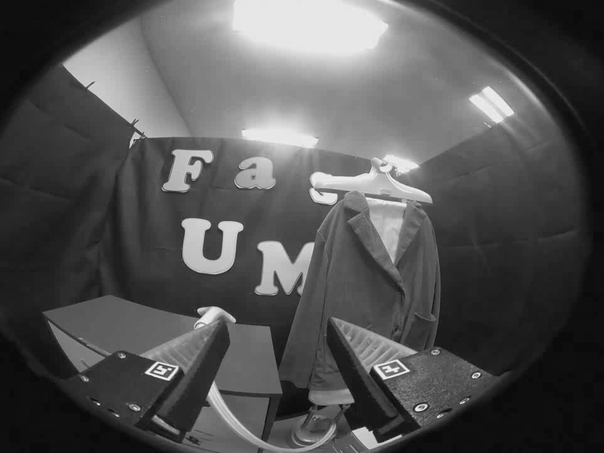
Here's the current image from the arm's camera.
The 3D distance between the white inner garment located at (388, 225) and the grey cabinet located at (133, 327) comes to 27.3 inches.
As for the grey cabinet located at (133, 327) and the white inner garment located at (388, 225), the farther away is the white inner garment.
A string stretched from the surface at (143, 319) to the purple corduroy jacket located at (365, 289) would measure 21.8 inches.
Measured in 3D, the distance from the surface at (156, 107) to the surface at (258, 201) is 74.7 inches.
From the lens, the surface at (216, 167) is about 41.7 inches away.
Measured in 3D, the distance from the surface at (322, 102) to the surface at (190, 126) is 78.6 inches.
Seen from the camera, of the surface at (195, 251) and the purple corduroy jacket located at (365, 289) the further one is the surface at (195, 251).
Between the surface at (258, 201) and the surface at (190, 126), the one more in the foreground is the surface at (258, 201).
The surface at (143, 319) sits 13.5 inches from the camera.
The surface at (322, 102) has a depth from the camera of 85.9 inches.
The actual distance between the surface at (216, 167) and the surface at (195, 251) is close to 21.9 inches.
